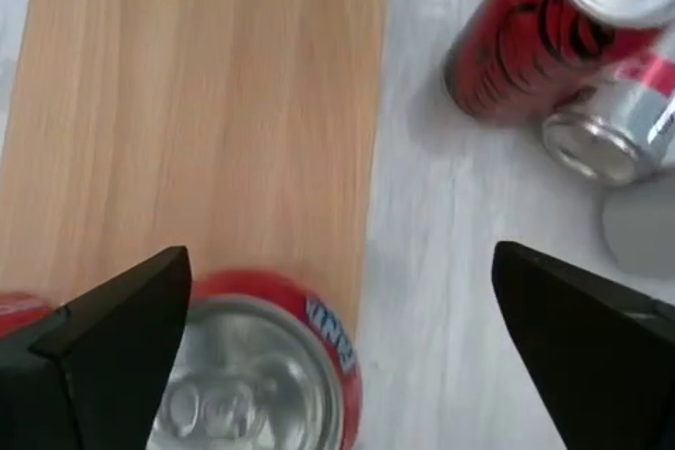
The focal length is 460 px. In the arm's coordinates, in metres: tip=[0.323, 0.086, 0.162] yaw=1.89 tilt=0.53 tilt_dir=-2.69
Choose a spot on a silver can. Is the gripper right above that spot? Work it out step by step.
Silver can: at (674, 217)
Going straight down, the gripper lands at: (335, 271)
Offset right in the image: about 0.155 m
Offset up in the image: about 0.025 m
Image right, in the arm's axes = (cos(yaw), sin(yaw)) = (cos(1.89), sin(1.89)) = (-0.314, 0.949)
Image up, in the arm's axes = (-sin(yaw), cos(yaw)) = (-0.949, -0.314)
Move = offset right * image right + offset up * image up = 0.155 * (-0.314, 0.949) + 0.025 * (-0.949, -0.314) = (-0.072, 0.139) m
Goal = tip + move = (0.323, 0.086) + (-0.072, 0.139) = (0.251, 0.225) m
Length of the move = sqrt((-0.072)^2 + 0.139^2) = 0.157 m
Lined up (within 0.02 m)? 0.157 >= 0.02, so no
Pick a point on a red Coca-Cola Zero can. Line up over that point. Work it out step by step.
Red Coca-Cola Zero can: at (584, 0)
Going straight down, the gripper lands at: (335, 271)
Offset right in the image: about 0.087 m
Offset up in the image: about 0.094 m
Image right, in the arm's axes = (cos(yaw), sin(yaw)) = (cos(1.89), sin(1.89)) = (-0.314, 0.949)
Image up, in the arm's axes = (-sin(yaw), cos(yaw)) = (-0.949, -0.314)
Move = offset right * image right + offset up * image up = 0.087 * (-0.314, 0.949) + 0.094 * (-0.949, -0.314) = (-0.117, 0.053) m
Goal = tip + move = (0.323, 0.086) + (-0.117, 0.053) = (0.206, 0.139) m
Length of the move = sqrt((-0.117)^2 + 0.053^2) = 0.128 m
Lined up already (within 0.02 m)? 0.128 >= 0.02, so no
